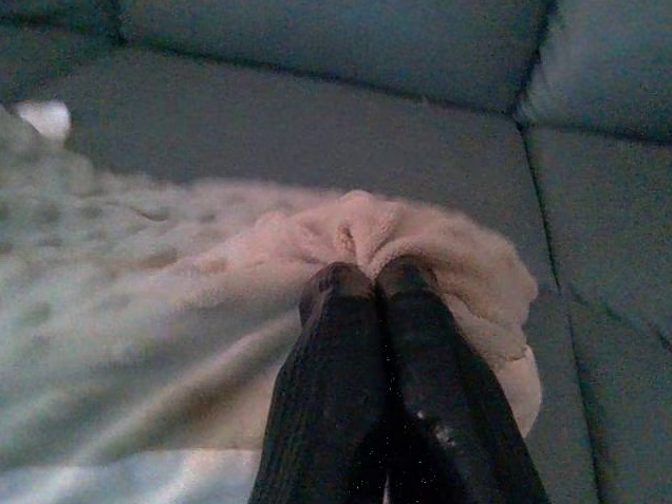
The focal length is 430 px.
viewer distance to pixel (x=296, y=23): 19.9 inches
nearest pick (pixel (x=298, y=282), pixel (x=552, y=309)): pixel (x=298, y=282)
depth difference (pixel (x=335, y=24) farther than pixel (x=412, y=224)): 15.2 inches
pixel (x=447, y=252) z distance from camera: 4.1 inches
pixel (x=218, y=22) distance from viewpoint: 20.6 inches
3D dist pixel (x=447, y=252) to pixel (x=218, y=22): 20.9 inches
